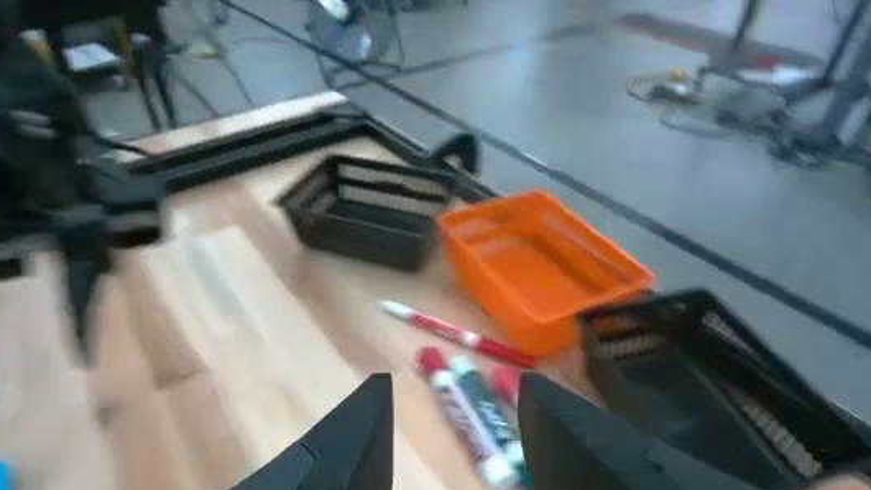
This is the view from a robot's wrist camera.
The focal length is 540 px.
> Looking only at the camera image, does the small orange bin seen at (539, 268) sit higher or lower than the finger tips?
higher
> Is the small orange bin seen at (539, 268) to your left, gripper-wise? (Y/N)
N
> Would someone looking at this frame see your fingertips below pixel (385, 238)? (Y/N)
Y
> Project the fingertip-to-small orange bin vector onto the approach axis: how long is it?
38.1 cm
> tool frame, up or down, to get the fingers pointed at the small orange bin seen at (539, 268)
down
